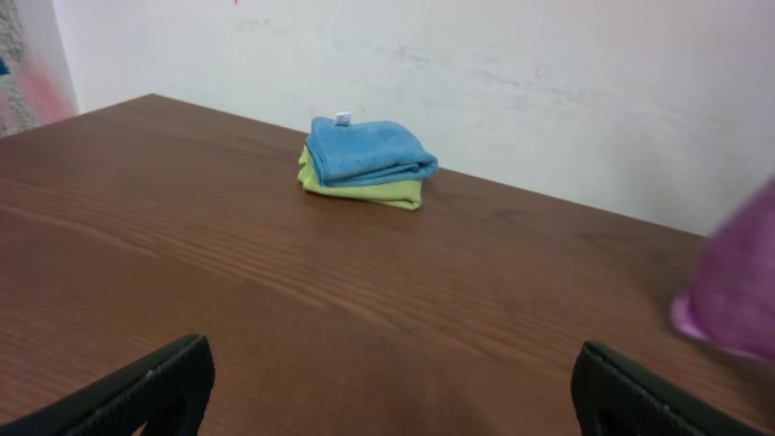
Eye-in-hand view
With respect to the gripper tips, the lateral displacement of the purple cloth near column 724, row 307 is twenty-seven centimetres right.
The purple cloth near column 724, row 307 appears at a camera distance of thirty-two centimetres.
